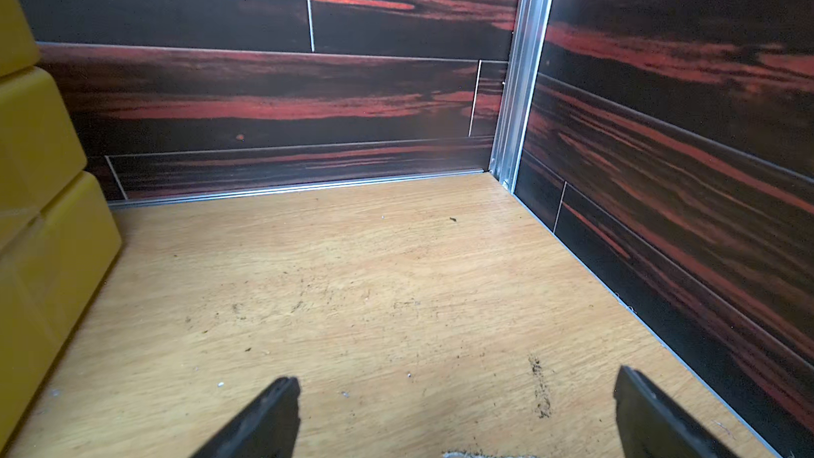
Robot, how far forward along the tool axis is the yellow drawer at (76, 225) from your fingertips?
154 millimeters.
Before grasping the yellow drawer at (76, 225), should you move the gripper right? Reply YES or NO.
NO.
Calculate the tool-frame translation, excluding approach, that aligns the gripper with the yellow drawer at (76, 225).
Left: 285 millimeters, down: 40 millimeters.
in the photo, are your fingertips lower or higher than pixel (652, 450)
Higher.
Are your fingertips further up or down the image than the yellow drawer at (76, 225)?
Down.
